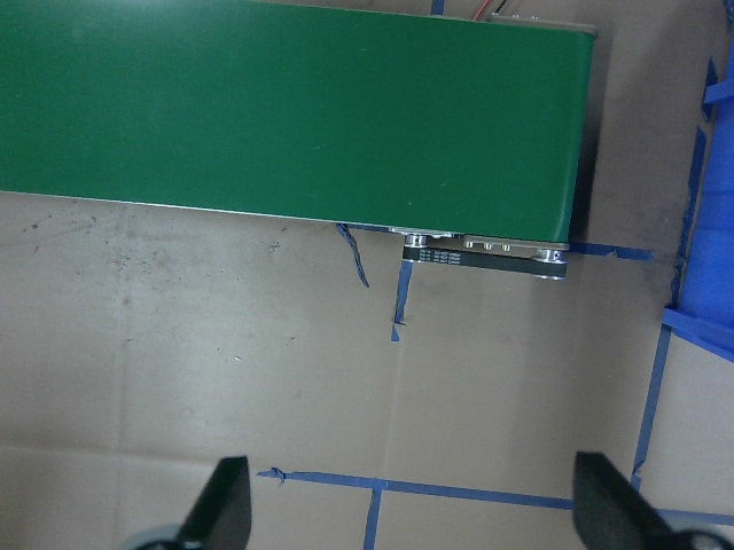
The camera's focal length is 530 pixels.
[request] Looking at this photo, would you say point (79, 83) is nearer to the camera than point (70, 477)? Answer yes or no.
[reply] yes
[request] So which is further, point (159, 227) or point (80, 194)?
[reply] point (159, 227)
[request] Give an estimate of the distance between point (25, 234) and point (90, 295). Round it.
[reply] 3 inches
